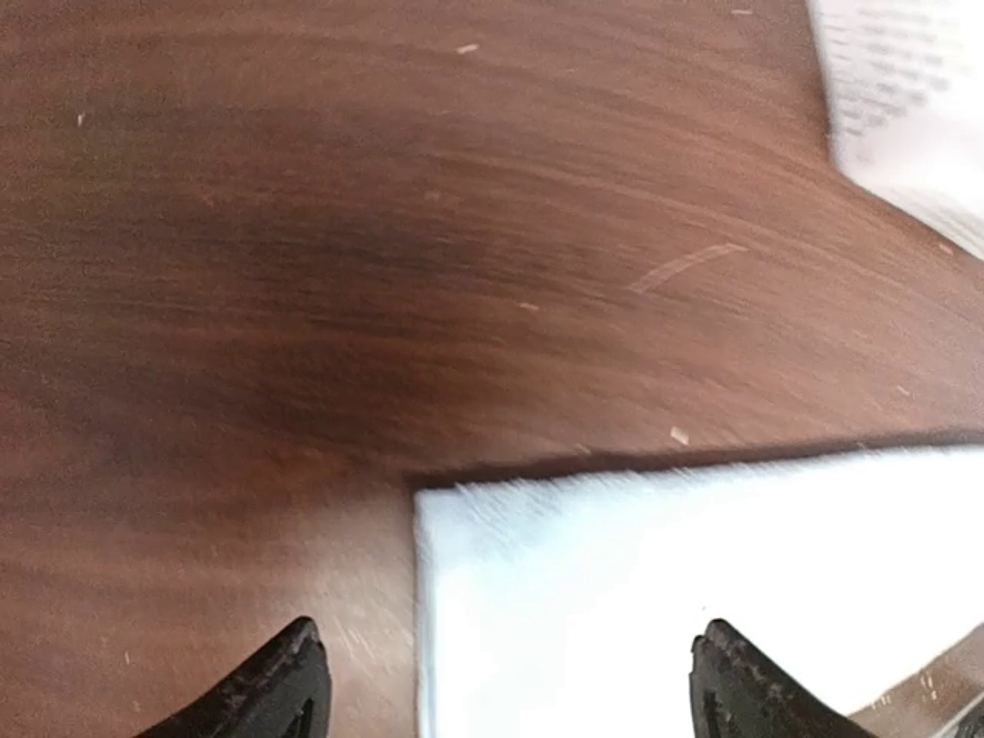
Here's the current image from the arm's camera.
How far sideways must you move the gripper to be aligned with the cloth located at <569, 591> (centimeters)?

Right 2.0 cm.

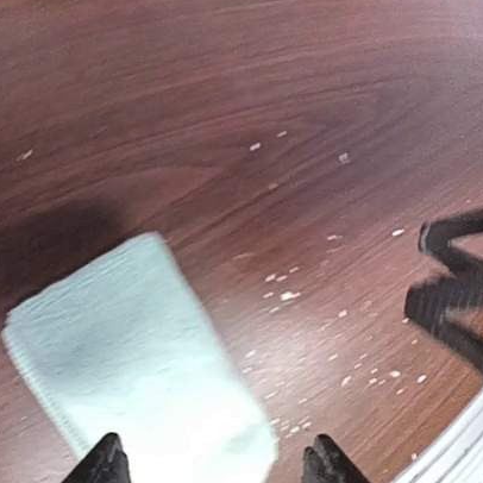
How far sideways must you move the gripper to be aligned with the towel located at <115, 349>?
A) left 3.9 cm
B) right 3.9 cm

A

